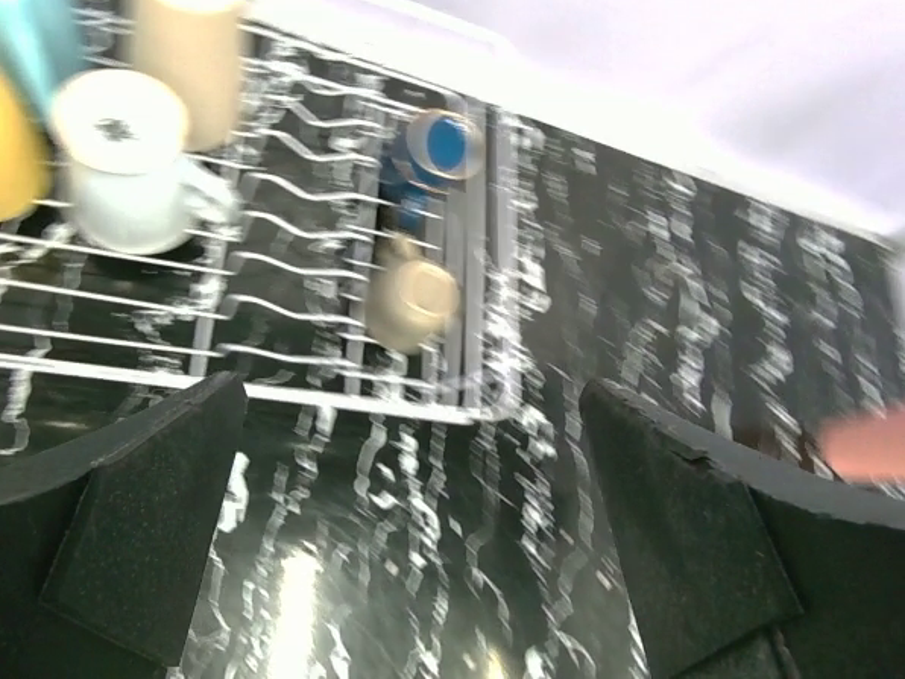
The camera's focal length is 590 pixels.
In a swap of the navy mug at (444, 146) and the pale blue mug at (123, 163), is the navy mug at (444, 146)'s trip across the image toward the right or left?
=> left
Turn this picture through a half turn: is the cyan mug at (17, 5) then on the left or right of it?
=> right
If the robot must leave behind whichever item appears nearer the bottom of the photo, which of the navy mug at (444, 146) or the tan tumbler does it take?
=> the tan tumbler
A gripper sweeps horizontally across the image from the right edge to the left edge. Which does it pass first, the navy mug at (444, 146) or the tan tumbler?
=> the navy mug
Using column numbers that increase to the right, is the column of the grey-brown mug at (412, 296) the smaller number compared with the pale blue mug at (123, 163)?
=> no
